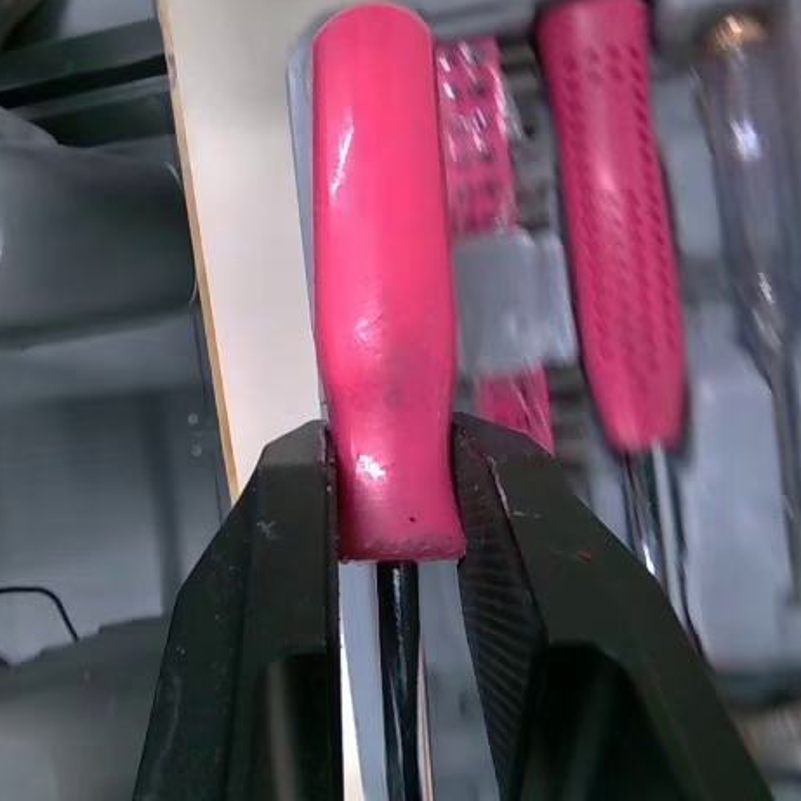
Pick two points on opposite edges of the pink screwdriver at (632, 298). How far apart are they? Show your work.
Physical size ≈ 2.1 cm
Edge pixels: (578, 305), (678, 294)
Size in pixels = √((678 − 578)² + (305 − 294)²) = 101 px
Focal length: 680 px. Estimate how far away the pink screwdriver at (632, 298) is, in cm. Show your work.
Depth = focal length × physical size / size in pixels = 680 × 2.1 / 101 = 14.1 cm
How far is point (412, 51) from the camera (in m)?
0.097
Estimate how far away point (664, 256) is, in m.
0.148
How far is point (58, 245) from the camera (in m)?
0.298
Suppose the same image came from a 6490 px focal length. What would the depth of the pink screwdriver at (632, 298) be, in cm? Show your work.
Depth = focal length × physical size / size in pixels = 6490 × 2.1 / 101 = 134.9 cm
